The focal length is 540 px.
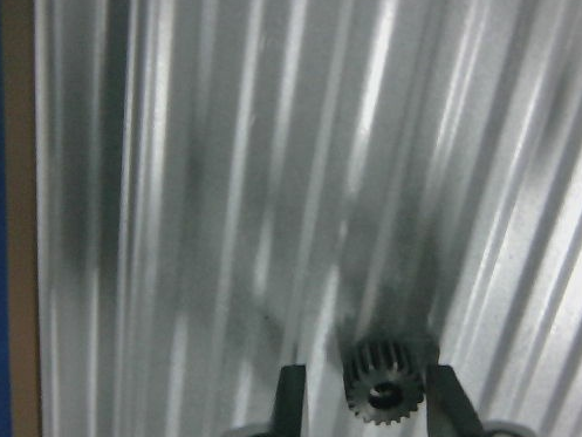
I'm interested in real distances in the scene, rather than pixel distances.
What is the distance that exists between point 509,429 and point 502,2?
0.12 metres

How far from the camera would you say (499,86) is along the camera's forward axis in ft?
0.41

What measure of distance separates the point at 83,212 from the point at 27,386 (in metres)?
0.06

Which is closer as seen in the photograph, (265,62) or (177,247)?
(265,62)

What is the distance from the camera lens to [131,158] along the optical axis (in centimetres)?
14.2

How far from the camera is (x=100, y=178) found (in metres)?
0.14

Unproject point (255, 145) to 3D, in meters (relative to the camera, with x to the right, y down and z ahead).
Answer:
(-0.009, -0.018, 0.137)

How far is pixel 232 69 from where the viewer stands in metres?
0.13

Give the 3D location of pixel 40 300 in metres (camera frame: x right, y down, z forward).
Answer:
(-0.071, 0.023, 0.161)

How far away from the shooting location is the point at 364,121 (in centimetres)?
13.2

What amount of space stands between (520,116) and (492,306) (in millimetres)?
53

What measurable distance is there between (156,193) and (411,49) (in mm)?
74

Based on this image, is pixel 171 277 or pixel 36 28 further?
pixel 171 277

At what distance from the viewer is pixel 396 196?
5.46 inches

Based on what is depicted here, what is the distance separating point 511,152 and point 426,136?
2.1 centimetres

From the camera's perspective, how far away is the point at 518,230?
5.46 inches

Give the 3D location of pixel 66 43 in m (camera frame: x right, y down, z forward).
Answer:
(-0.054, -0.042, 0.132)

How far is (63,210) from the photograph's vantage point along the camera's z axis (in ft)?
0.49

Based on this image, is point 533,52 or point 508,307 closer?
point 533,52

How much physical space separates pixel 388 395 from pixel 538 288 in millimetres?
50

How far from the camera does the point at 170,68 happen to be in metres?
0.13
